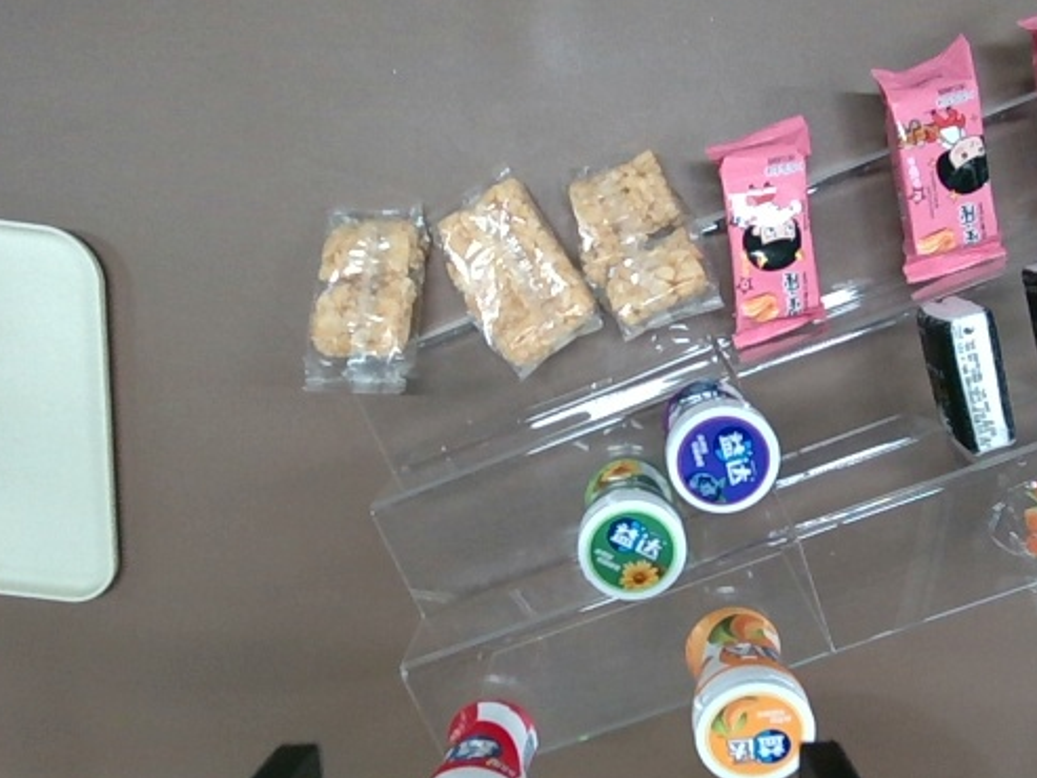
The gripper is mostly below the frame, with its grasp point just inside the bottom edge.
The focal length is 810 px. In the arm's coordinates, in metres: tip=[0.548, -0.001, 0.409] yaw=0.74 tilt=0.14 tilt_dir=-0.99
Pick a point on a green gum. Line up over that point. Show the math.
Green gum: at (632, 545)
Going straight down, the gripper lands at: (620, 392)
Offset right in the image ≈ 0.009 m
Offset up in the image ≈ -0.050 m
Image right, in the arm's axes = (cos(yaw), sin(yaw)) = (cos(0.74), sin(0.74)) = (0.738, 0.674)
Image up, in the arm's axes = (-sin(yaw), cos(yaw)) = (-0.674, 0.738)
Move = offset right × image right + offset up × image up = 0.009 × (0.738, 0.674) + (-0.050) × (-0.674, 0.738) = (0.040, -0.031) m
Goal = tip + move = (0.548, -0.001) + (0.040, -0.031) = (0.588, -0.032) m
Length of the move = √(0.040² + (-0.031)²) = 0.051 m
Lined up already (within 0.02 m)? 0.051 ≥ 0.02, so no
